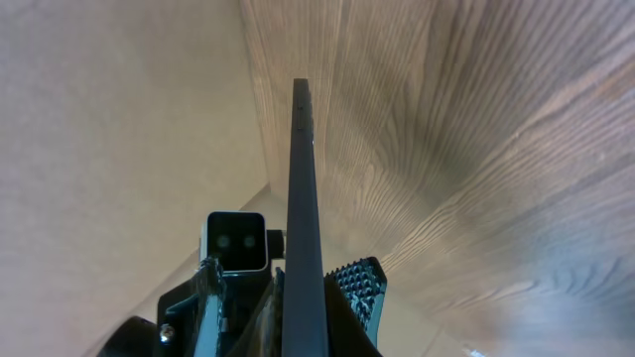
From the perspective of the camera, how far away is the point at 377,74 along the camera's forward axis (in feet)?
1.211

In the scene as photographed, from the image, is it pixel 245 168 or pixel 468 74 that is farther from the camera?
pixel 245 168

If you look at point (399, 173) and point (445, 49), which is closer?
point (445, 49)

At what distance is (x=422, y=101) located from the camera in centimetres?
35.6

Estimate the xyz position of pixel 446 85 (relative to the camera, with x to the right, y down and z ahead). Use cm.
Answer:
(13.2, -9.2, 32.1)

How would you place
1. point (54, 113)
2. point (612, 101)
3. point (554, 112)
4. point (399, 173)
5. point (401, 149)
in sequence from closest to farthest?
point (612, 101) → point (554, 112) → point (54, 113) → point (401, 149) → point (399, 173)

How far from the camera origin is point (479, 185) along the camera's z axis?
0.389m

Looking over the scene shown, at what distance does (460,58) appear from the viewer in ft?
0.953

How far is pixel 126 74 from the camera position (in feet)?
1.209

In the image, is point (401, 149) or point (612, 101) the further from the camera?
point (401, 149)

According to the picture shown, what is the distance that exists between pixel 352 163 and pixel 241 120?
23.3cm

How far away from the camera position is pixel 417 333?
33.86 inches

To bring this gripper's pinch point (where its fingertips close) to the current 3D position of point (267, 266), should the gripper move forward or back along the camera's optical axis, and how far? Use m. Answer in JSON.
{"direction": "forward", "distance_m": 0.125}

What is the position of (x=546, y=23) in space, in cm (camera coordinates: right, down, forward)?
(16.7, -11.1, 23.0)

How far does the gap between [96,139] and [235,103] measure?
0.238m

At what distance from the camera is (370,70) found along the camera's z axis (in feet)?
1.221

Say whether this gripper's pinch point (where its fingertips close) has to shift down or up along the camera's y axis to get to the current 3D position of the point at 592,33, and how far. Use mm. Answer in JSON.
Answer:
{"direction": "up", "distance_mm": 133}

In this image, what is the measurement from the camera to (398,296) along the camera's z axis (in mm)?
893

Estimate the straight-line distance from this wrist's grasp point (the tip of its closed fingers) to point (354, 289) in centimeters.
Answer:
7.1

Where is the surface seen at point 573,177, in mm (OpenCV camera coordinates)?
(245, 0, 301)

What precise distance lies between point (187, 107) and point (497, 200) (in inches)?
17.43

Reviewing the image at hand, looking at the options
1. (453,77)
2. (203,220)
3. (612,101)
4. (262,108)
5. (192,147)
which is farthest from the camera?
(203,220)

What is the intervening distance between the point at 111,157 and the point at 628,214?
1.888 feet

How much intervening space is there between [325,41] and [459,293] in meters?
0.540

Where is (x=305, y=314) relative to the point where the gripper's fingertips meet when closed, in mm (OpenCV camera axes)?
(-2, -6, -29)

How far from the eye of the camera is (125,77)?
369 millimetres

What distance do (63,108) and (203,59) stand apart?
0.183 metres
